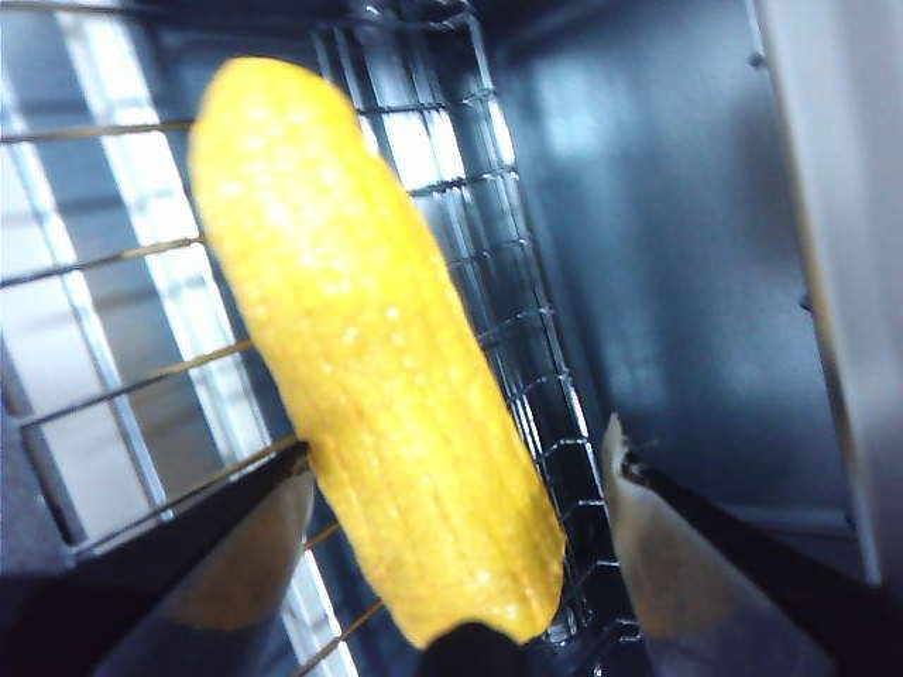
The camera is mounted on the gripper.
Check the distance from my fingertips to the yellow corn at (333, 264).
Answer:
4.8 centimeters.
